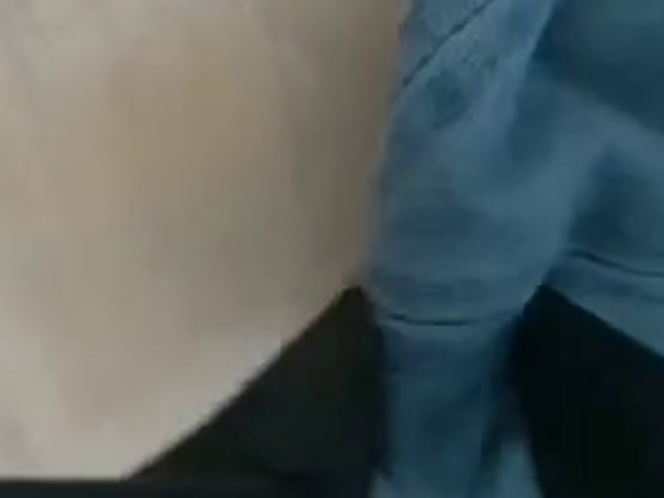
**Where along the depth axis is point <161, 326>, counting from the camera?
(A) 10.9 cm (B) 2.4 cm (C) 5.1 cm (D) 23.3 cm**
A

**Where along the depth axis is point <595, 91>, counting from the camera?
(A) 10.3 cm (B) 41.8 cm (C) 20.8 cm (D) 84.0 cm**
A

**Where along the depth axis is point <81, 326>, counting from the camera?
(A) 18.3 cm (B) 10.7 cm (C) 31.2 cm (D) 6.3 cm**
B

